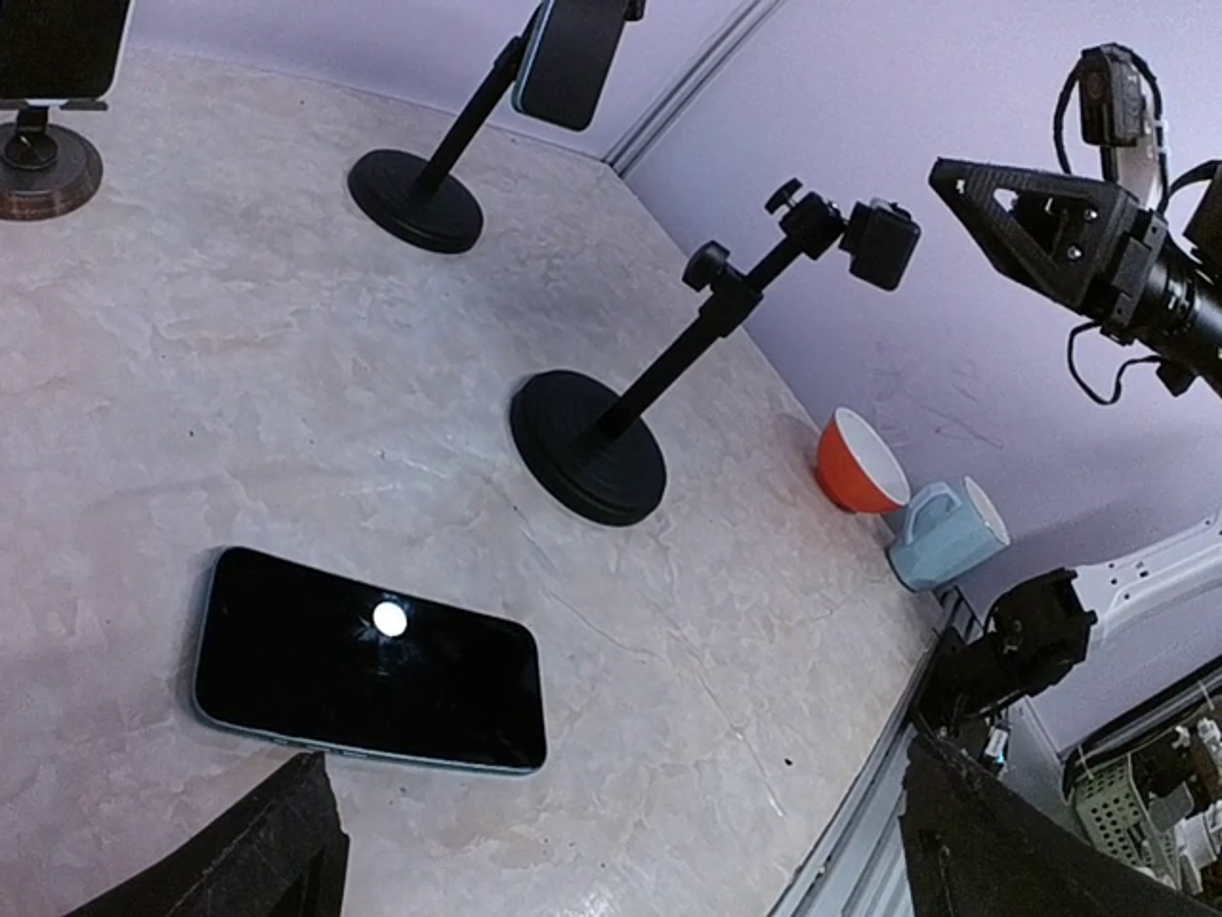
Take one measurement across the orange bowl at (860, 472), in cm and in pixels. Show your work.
Actual span ≈ 10.0 cm
Edges: (823, 430), (891, 511)
Span in the image = √((891 - 823)² + (511 - 430)²) = 106 px
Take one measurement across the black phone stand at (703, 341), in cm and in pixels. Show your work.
Actual span ≈ 21.6 cm
Edges: (545, 488), (840, 216)
Span in the image = √((840 - 545)² + (488 - 216)²) = 401 px
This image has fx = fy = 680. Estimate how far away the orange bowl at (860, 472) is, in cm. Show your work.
Distance from the camera = focal length × actual span / span in the image = 680 × 10.0 / 106 = 64.2 cm
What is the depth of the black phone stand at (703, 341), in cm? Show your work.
Distance from the camera = focal length × actual span / span in the image = 680 × 21.6 / 401 = 36.6 cm
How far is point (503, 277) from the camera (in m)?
0.494
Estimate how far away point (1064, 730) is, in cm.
66.3
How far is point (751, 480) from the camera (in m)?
0.550
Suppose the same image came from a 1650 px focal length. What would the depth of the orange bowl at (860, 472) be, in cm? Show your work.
Distance from the camera = focal length × actual span / span in the image = 1650 × 10.0 / 106 = 155.7 cm
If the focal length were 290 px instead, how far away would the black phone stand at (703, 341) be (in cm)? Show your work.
Distance from the camera = focal length × actual span / span in the image = 290 × 21.6 / 401 = 15.6 cm
